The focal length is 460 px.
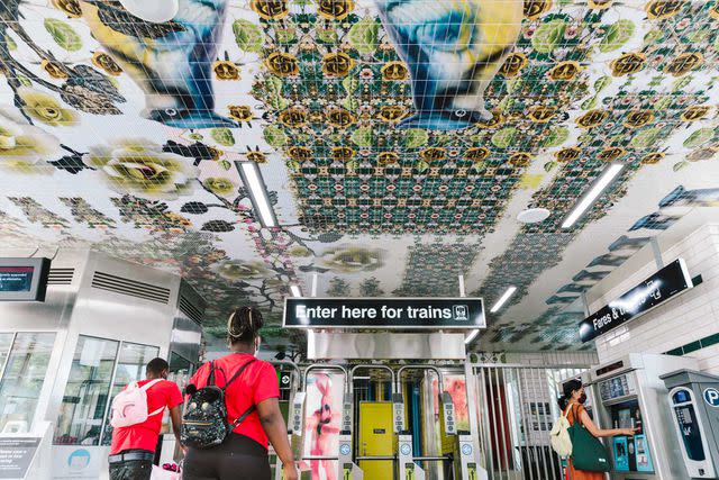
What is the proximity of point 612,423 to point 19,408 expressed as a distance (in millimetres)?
6699

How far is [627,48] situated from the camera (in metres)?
2.88

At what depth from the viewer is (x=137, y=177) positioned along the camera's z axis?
428 centimetres

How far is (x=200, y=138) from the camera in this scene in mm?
3736

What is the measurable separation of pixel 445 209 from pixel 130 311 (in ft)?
14.4

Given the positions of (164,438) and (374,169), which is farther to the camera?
(164,438)

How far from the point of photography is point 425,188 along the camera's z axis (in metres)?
4.40

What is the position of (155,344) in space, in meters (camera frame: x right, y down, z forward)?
(-2.80, 1.44, 6.29)

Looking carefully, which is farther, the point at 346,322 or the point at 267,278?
the point at 267,278

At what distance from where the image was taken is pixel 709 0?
257 centimetres

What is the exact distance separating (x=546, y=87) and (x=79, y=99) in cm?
335

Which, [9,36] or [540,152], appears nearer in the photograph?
[9,36]

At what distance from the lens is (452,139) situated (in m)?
3.71

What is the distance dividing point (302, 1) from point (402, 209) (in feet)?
8.26

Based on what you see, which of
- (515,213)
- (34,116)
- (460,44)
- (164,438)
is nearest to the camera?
(460,44)

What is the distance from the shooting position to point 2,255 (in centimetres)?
609

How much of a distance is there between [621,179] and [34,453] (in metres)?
6.50

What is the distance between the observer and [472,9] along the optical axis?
263 centimetres

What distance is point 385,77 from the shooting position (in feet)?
10.1

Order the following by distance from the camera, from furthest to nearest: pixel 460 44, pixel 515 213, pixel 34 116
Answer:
pixel 515 213, pixel 34 116, pixel 460 44

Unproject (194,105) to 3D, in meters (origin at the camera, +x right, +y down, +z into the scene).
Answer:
(-1.20, -0.99, 3.35)

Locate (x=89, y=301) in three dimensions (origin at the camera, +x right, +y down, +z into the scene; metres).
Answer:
(-3.40, 0.78, 5.76)

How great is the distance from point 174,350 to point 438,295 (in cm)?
412
